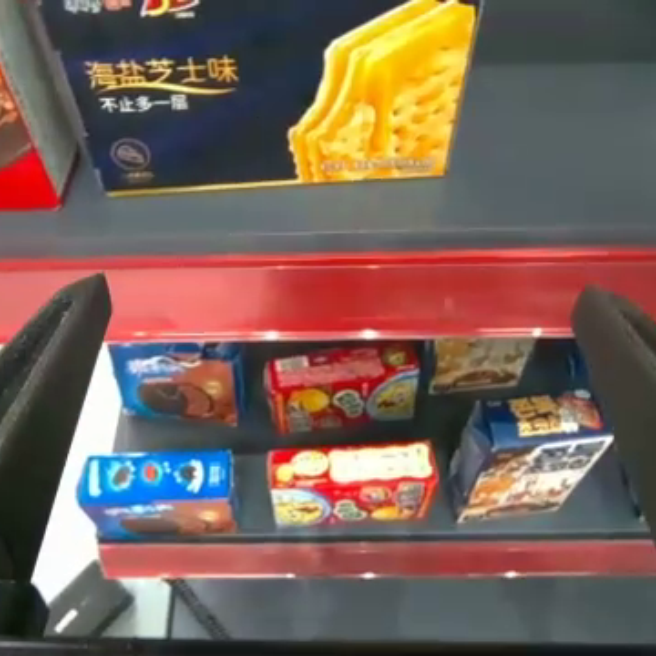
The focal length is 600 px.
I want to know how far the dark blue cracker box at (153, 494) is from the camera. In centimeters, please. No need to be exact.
50 centimeters
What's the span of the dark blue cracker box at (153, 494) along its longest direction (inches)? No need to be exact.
5 inches
